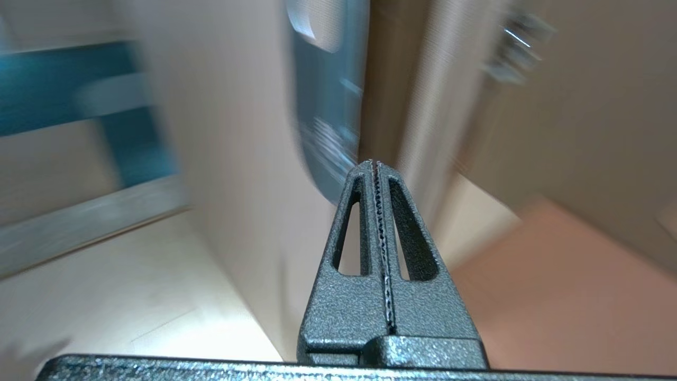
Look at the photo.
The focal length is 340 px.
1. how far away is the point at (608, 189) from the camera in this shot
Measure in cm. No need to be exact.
Roughly 69 cm
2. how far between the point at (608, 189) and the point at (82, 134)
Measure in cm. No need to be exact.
Roughly 214 cm
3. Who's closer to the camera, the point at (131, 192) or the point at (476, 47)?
The point at (476, 47)
